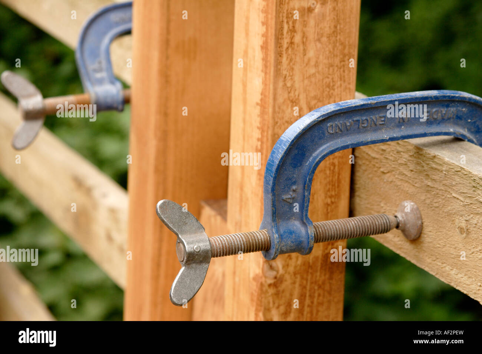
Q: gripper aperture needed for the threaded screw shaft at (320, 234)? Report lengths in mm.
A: around 11 millimeters
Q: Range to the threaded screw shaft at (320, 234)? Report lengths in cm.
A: around 53.4 centimeters
